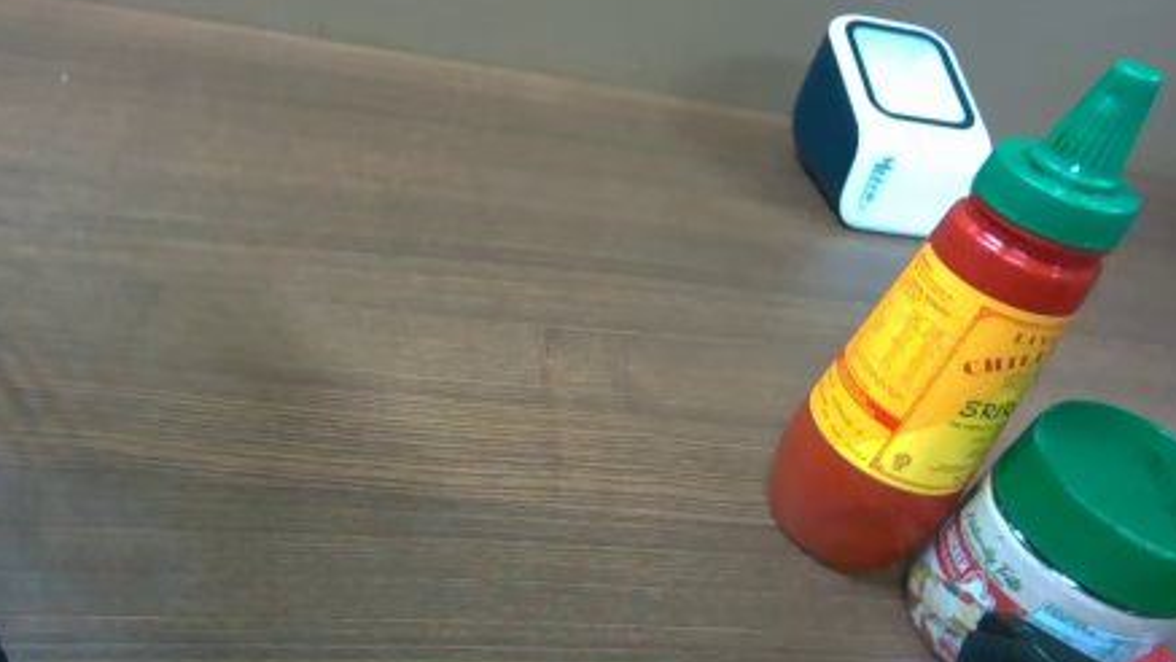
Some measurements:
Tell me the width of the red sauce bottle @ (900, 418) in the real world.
About 4.7 centimeters
